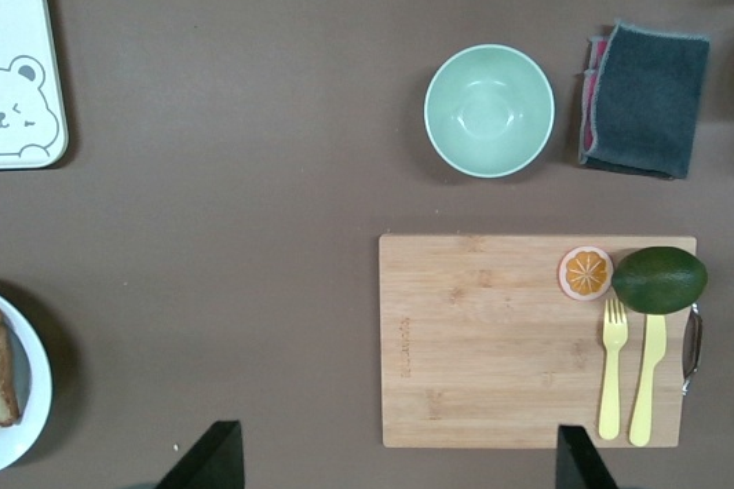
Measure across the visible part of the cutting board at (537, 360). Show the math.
Real size ≈ 24.1 cm
Endpoints: (537, 236), (537, 448)
Size in the image = 448 − 236 = 212 px
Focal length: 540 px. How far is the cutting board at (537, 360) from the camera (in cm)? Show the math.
Depth = focal length × real size / size in the image = 540 × 24.1 / 212 = 61.4 cm
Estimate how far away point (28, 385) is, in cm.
57.7
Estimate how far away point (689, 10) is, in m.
0.529
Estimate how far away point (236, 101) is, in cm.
54.8
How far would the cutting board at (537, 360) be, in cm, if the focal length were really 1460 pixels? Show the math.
Depth = focal length × real size / size in the image = 1460 × 24.1 / 212 = 166.0 cm
